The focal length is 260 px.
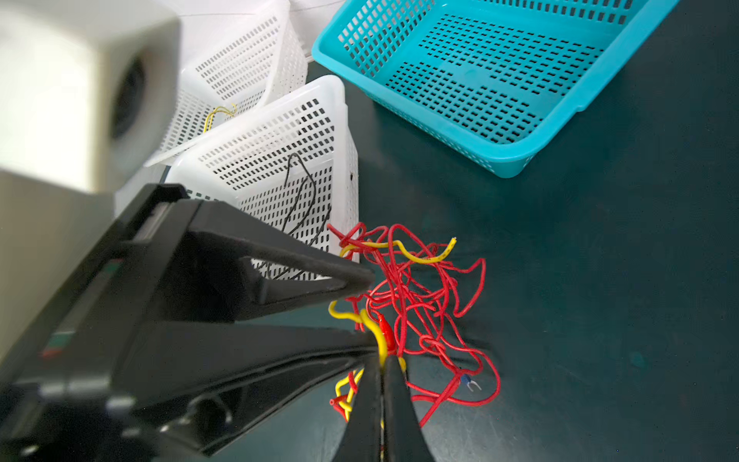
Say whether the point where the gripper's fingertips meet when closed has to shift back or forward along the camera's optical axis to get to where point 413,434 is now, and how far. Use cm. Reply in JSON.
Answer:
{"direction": "back", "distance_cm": 3.8}

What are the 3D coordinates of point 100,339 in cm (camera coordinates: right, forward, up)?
(-7.3, 6.8, -2.8)

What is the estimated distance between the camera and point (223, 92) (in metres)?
0.64

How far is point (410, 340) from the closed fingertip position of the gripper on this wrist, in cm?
19.8

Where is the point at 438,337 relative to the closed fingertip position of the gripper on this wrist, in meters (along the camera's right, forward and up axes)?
(0.062, 0.172, -0.057)

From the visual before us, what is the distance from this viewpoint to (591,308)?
0.23m

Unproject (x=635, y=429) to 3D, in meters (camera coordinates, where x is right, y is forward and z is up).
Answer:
(0.189, 0.190, -0.140)

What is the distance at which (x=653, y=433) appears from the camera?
185 millimetres

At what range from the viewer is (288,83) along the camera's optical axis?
45.0 centimetres

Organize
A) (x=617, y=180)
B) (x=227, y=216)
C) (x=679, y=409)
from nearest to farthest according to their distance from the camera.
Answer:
(x=227, y=216)
(x=679, y=409)
(x=617, y=180)

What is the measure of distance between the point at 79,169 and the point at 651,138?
0.39m

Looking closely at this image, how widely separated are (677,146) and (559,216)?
114 mm

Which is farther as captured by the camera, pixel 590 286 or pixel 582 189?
pixel 582 189

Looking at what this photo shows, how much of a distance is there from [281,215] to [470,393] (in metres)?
0.35

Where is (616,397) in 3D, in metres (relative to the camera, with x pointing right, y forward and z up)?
(0.184, 0.200, -0.125)

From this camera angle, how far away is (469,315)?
26.5 cm

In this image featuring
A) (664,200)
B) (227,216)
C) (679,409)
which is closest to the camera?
(227,216)

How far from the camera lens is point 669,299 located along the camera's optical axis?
20.6 centimetres

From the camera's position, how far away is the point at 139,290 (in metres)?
0.08

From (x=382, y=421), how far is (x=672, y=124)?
1.182 feet

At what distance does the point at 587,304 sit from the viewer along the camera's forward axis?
22.7cm

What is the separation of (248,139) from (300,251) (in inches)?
14.35

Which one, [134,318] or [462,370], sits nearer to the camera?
[134,318]

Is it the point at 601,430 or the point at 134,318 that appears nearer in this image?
the point at 134,318

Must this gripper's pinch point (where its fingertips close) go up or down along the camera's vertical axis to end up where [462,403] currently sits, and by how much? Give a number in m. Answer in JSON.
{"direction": "down", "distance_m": 0.103}

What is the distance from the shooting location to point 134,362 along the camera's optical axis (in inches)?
2.71

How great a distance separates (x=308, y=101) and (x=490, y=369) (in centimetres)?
36.5
